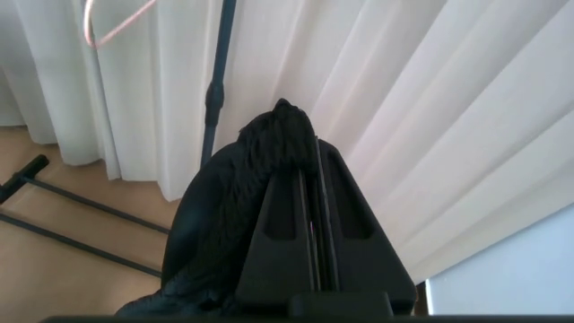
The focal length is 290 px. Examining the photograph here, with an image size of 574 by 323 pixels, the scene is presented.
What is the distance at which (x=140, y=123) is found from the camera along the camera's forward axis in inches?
41.33

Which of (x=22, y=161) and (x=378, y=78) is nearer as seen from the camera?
(x=378, y=78)

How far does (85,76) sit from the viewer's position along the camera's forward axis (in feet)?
3.206

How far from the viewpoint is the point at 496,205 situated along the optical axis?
91.1 centimetres

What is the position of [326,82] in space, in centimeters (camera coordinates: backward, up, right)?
(-74.7, 19.7, 10.9)

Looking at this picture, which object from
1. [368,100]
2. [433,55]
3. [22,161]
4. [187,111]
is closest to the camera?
[433,55]

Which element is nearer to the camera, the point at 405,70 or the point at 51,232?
the point at 405,70

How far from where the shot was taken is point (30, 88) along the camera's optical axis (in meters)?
1.047

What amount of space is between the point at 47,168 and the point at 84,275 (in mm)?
529

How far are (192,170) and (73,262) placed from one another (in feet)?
1.713

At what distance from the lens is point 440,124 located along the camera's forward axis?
29.87 inches

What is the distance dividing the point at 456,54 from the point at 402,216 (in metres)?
0.616

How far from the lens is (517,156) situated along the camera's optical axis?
0.772m

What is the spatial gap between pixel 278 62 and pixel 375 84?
0.264 metres

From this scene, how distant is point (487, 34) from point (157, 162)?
1155mm

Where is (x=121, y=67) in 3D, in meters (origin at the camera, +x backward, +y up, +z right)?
(-0.877, 0.275, -0.486)

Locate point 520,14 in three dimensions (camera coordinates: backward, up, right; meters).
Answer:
(-0.554, 0.274, 0.449)

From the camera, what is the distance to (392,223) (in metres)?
1.107

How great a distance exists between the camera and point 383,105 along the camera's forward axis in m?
0.750

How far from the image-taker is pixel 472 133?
2.484 ft

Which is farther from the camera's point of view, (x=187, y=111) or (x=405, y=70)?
(x=187, y=111)

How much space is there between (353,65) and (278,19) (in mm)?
212

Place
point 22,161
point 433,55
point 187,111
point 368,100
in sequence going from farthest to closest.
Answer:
point 22,161 > point 187,111 > point 368,100 > point 433,55
